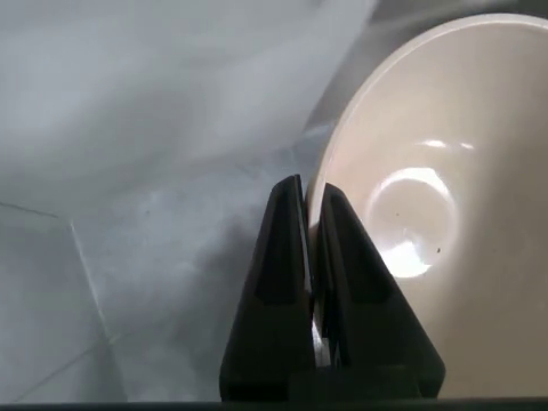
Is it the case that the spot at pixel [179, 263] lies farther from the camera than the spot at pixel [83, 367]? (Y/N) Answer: Y
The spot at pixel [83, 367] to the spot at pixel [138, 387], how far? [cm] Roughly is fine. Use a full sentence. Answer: A straight line from the spot at pixel [83, 367] to the spot at pixel [138, 387] would be 17 centimeters long.
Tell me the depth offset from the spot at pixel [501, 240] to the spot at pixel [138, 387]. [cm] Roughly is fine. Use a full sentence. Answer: The front-to-back separation from the spot at pixel [501, 240] back to the spot at pixel [138, 387] is 51 centimeters.
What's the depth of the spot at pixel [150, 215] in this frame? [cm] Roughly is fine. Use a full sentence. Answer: The estimated depth of the spot at pixel [150, 215] from the camera is 71 centimeters.
